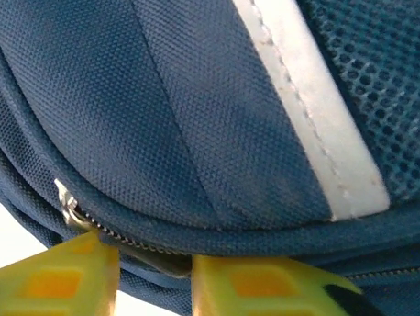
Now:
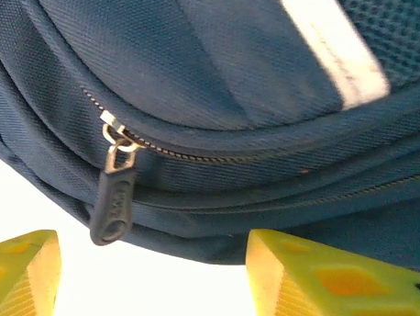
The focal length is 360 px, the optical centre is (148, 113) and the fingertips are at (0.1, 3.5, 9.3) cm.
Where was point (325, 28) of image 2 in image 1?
[320, 119]
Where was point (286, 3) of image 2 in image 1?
[276, 82]
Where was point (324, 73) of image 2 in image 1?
[312, 175]
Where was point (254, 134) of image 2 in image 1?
[221, 238]
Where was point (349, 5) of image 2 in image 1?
[355, 91]
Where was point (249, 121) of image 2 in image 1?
[217, 220]
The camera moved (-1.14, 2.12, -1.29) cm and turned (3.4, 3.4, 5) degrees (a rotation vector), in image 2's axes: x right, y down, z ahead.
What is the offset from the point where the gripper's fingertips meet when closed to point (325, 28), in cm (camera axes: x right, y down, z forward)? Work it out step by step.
Same point in image 1: (320, 119)
Lens distortion: small
Without the rotation = (320, 119) rotated by (-3.4, -3.4, -5) degrees = (296, 126)
Disparity in y = 126 - 28 = 98 px
Pixels from centre = 126 - 113 = 13 px
Depth = (focal length * move down - pixels from centre * move ahead) / disparity = (360 * 2.12 - 13 * (-1.29)) / 98 = (763.2 - (-16.77)) / 98 = 779.97 / 98 = 8.0 cm
Right of the camera = (x - centre x) * depth / focal length = (325 - 148) * 8.0 / 360 = 3.9 cm
Down from the camera = (y - centre y) * depth / focal length = (28 - 113) * 8.0 / 360 = -1.9 cm
Offset = (right, down, depth) - fingertips = (3.9, -1.9, 8.0) - (0.1, 3.5, 9.3) = (3.8, -5.4, -1.3) cm
Between the fingers? no
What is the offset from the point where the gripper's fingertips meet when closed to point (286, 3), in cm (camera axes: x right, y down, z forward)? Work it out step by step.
Same point in image 1: (276, 82)
Lens distortion: small
Without the rotation = (276, 82) rotated by (-3.4, -3.4, -5) degrees = (250, 94)
Disparity in y = 94 - 3 = 91 px
Pixels from centre = 94 - 113 = -19 px
Depth = (focal length * move down - pixels from centre * move ahead) / disparity = (360 * 2.12 - (-19) * (-1.29)) / 91 = (763.2 - 24.51) / 91 = 738.69 / 91 = 8.1 cm
Right of the camera = (x - centre x) * depth / focal length = (286 - 148) * 8.1 / 360 = 3.1 cm
Down from the camera = (y - centre y) * depth / focal length = (3 - 113) * 8.1 / 360 = -2.5 cm
Offset = (right, down, depth) - fingertips = (3.1, -2.5, 8.1) - (0.1, 3.5, 9.3) = (3.0, -6.0, -1.2) cm
Between the fingers? no
